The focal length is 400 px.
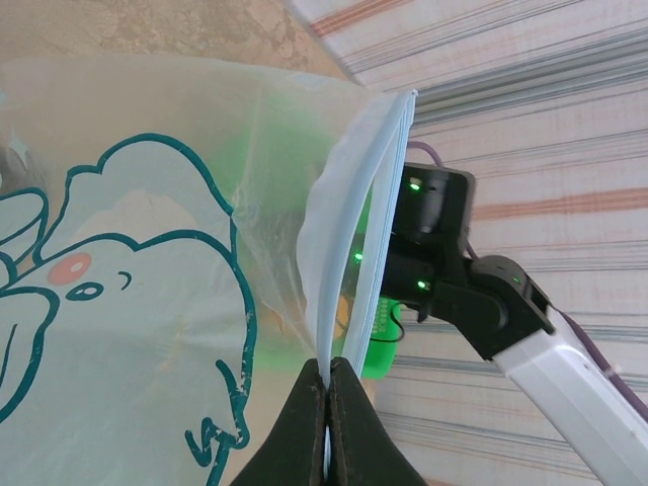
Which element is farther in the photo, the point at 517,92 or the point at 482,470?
the point at 517,92

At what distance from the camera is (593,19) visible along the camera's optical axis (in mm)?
635

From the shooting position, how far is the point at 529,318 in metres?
0.302

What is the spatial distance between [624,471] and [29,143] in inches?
19.63

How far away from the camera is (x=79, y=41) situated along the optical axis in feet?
1.045

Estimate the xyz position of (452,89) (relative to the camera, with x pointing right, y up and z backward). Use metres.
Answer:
(0.277, 0.316, -0.822)

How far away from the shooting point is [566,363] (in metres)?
0.298

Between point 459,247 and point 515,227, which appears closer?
point 459,247

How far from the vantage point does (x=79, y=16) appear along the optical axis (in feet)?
1.050

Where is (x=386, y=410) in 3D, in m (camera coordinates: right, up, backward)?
(0.136, -0.349, -0.805)

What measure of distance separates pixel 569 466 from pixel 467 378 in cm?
19.7

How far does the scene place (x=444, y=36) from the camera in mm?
687

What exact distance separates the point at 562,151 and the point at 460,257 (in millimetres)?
554

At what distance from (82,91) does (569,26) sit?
2.409ft

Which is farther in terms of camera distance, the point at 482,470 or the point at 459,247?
the point at 482,470

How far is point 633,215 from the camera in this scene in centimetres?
65.4

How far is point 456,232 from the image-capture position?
322 millimetres

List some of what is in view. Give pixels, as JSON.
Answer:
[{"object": "pale zipper", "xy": [383, 222]}]
